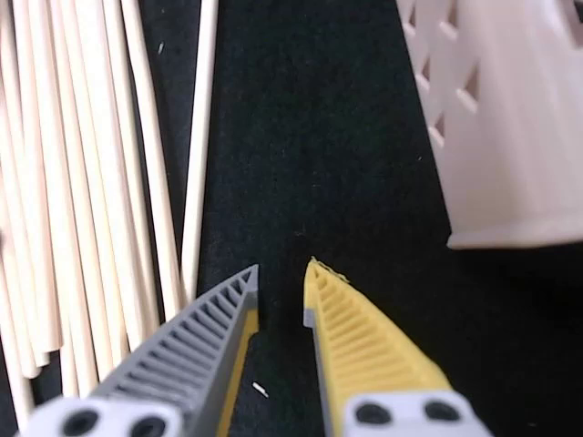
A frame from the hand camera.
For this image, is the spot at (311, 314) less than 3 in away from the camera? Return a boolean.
False
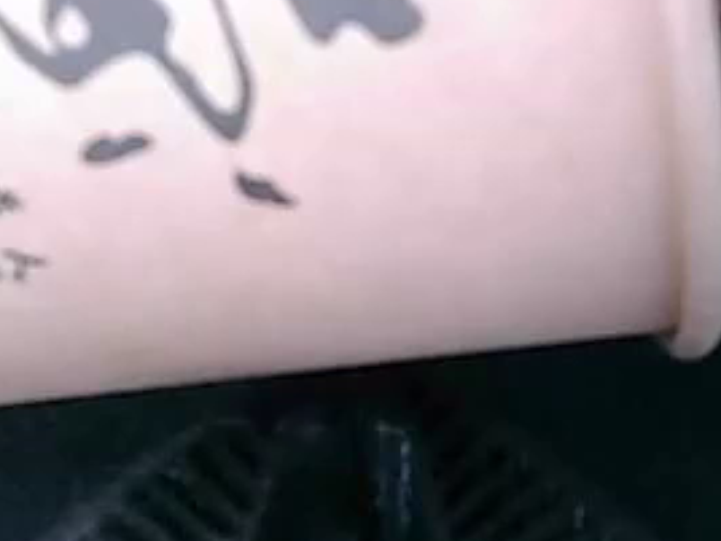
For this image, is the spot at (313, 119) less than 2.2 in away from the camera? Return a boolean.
False
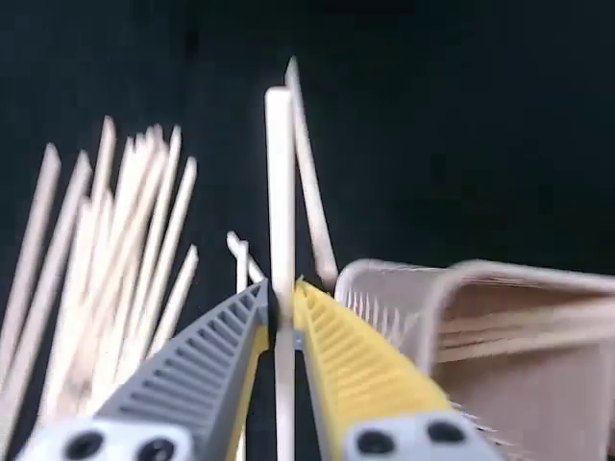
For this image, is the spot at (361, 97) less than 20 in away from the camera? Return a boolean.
True
